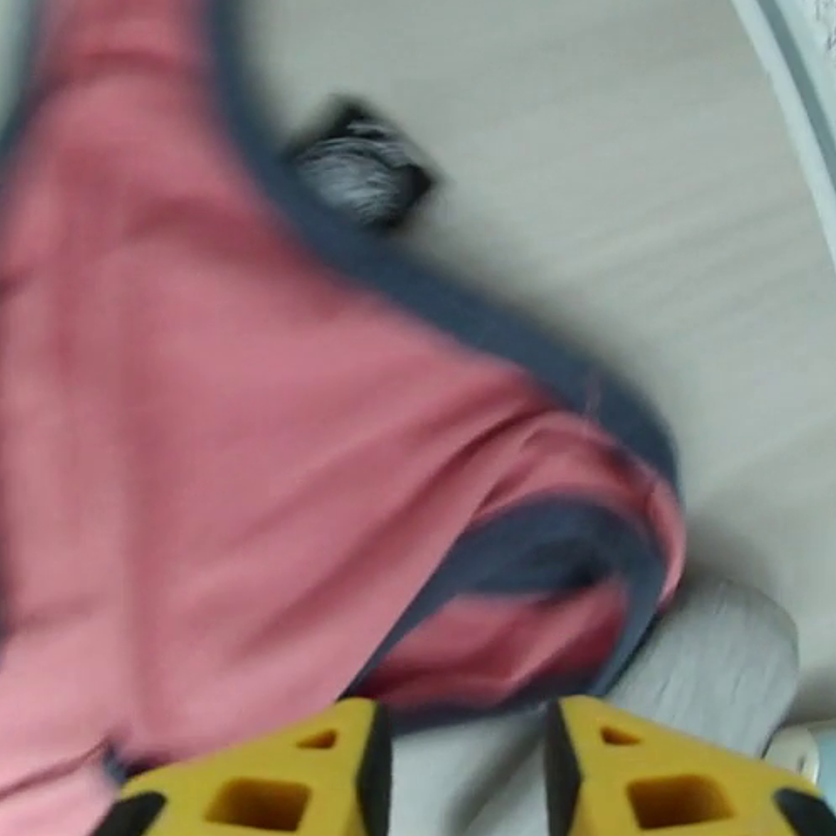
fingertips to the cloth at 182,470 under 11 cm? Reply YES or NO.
NO
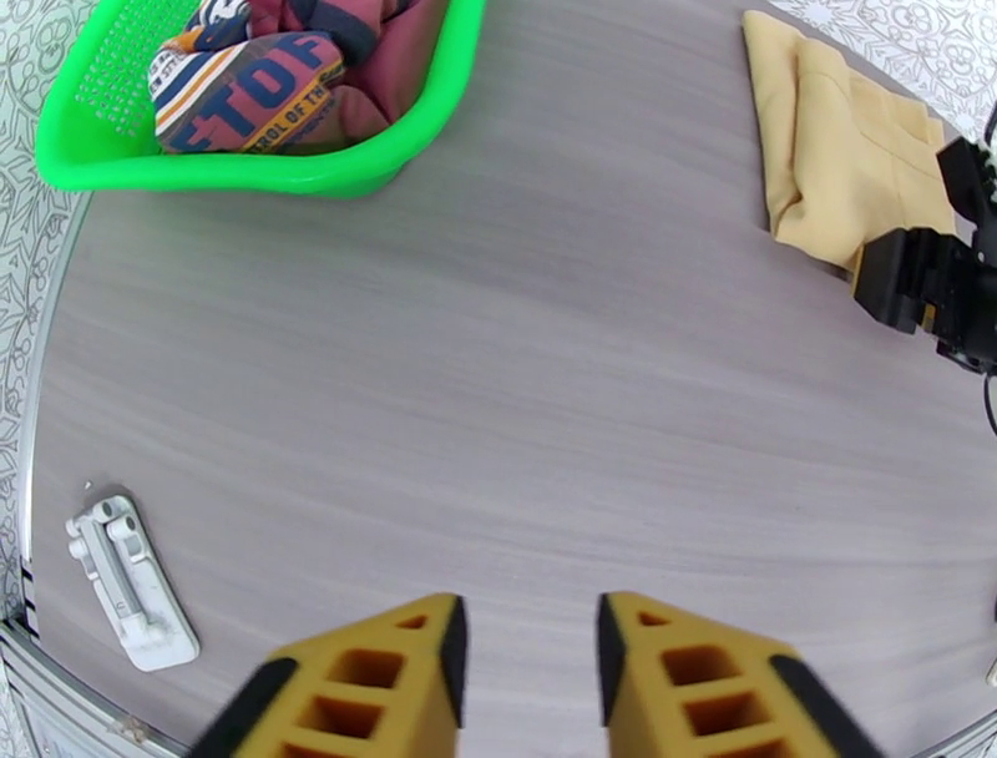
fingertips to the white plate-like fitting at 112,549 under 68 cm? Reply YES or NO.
YES
